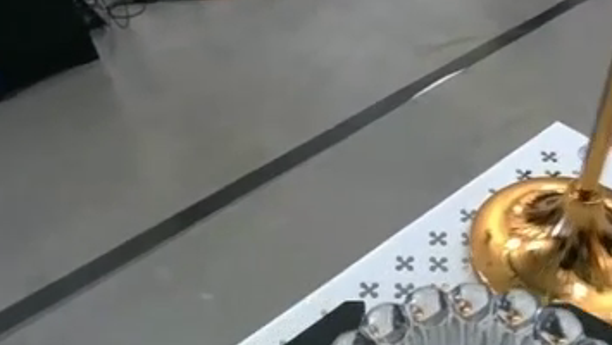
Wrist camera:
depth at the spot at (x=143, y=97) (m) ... 2.17
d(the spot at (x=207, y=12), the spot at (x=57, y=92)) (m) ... 0.71
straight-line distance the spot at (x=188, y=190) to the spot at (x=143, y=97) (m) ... 0.57
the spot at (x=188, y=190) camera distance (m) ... 1.75
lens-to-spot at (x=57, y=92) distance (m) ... 2.26
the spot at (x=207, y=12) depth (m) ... 2.61
